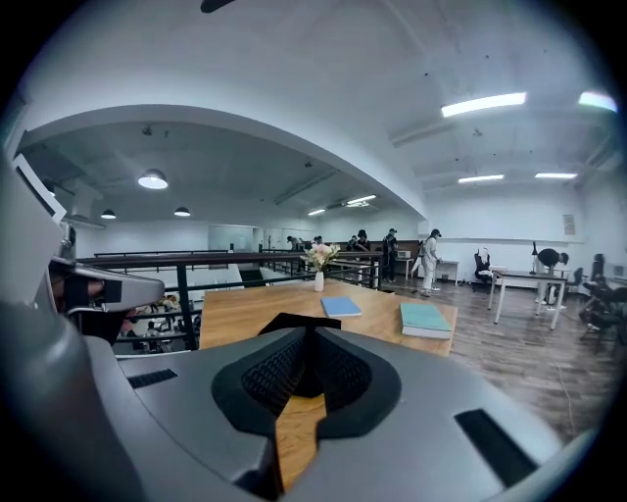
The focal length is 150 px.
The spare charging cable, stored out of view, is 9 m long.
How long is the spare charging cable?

9 m

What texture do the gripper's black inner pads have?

A raised, bumpy grid

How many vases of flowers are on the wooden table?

One

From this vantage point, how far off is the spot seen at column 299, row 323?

approx. 0.48 metres

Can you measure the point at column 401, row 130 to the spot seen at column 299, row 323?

approx. 3.64 metres

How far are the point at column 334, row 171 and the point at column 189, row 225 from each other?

approx. 4.71 metres

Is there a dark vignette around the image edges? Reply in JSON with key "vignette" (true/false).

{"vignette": true}

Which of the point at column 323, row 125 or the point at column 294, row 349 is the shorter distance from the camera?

the point at column 294, row 349

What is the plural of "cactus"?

Cacti (or cactuses)

